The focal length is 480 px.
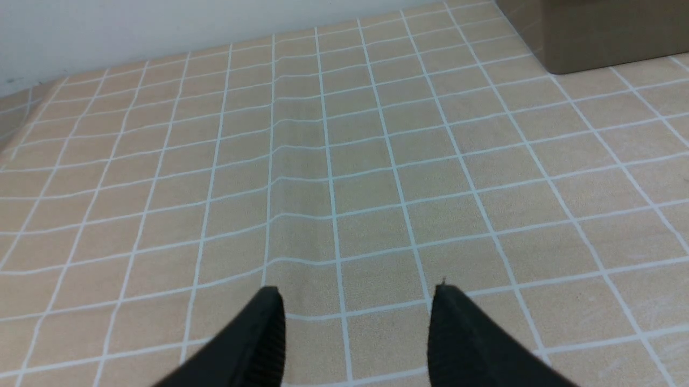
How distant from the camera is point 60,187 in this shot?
16.04 inches

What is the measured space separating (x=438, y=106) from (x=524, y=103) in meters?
0.067

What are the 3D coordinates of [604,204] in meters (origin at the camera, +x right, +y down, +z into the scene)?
(0.160, 0.003, 0.304)

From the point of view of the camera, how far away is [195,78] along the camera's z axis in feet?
1.676

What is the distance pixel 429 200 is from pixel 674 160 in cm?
16.2

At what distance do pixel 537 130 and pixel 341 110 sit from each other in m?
0.162

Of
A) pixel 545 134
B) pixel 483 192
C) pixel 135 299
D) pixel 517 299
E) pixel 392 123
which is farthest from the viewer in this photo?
pixel 392 123

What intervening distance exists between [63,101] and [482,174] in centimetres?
44.2

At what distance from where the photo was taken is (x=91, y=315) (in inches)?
11.94

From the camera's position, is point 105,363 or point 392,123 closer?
point 105,363

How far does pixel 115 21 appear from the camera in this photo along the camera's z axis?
1.799 ft

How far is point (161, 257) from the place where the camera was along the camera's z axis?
33.1 cm

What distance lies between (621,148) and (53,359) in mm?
386

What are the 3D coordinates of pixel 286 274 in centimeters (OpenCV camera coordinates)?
(-3.8, 4.7, 30.2)

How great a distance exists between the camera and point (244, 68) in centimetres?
51.0

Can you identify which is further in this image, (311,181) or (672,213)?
(311,181)

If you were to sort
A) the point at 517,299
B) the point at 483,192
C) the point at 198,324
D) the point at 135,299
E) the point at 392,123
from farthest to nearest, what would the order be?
the point at 392,123 > the point at 483,192 > the point at 135,299 > the point at 198,324 > the point at 517,299

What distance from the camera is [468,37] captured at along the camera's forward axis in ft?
1.583

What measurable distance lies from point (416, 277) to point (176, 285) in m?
0.152

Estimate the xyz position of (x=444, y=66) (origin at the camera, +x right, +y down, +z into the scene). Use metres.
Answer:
(0.091, -0.124, 0.452)

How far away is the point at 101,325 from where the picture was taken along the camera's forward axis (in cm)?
29.6

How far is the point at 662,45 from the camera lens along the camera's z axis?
1.278ft

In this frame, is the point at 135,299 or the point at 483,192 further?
the point at 483,192
